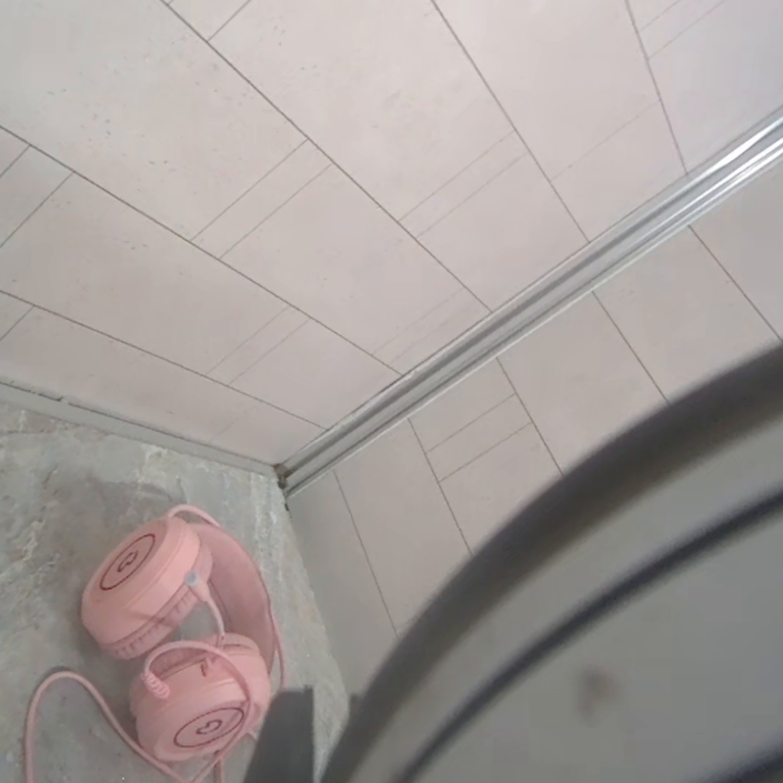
I need the image direction: is the all-pink over-ear headset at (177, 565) up or down from the ear cup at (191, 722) in this shot?
A) up
B) down
Answer:
A)
Based on the image, is the ear cup less than 20 cm across?
A) No
B) Yes
Answer:
B)
pick left or right: which way must the ear cup move to be horizontally centred in the image?
A) left
B) right
Answer:
B)
Horizontal centring check: should the all-pink over-ear headset move left or right, with the camera held still?
A) left
B) right
Answer:
B)
